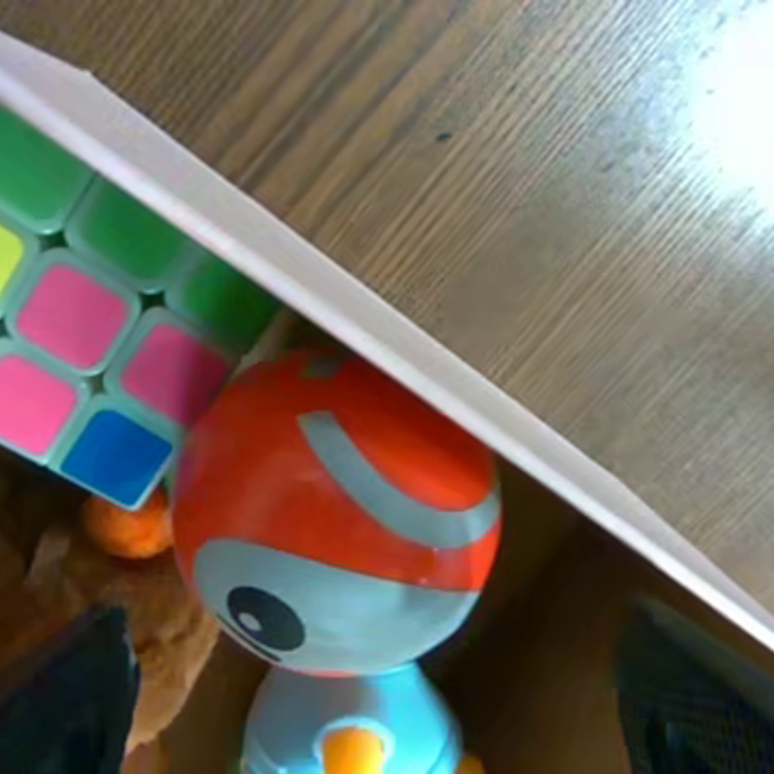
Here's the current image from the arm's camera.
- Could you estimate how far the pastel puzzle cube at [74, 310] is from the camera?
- 11.8 cm or so.
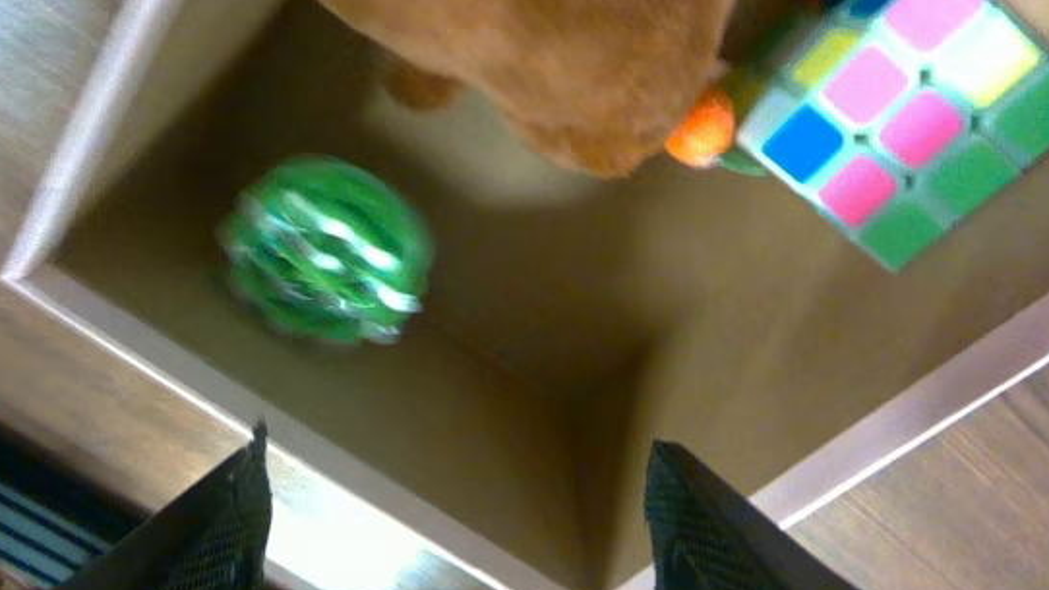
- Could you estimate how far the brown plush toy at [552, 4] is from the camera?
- 13.1 cm or so.
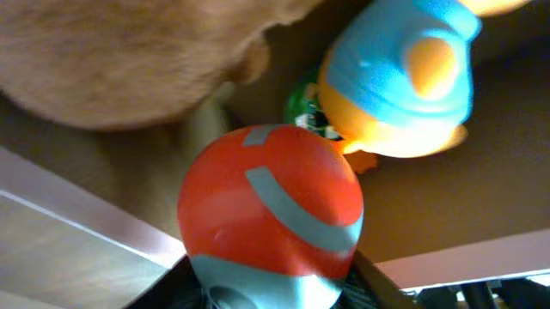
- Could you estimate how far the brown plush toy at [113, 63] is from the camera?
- 6.7 cm or so.
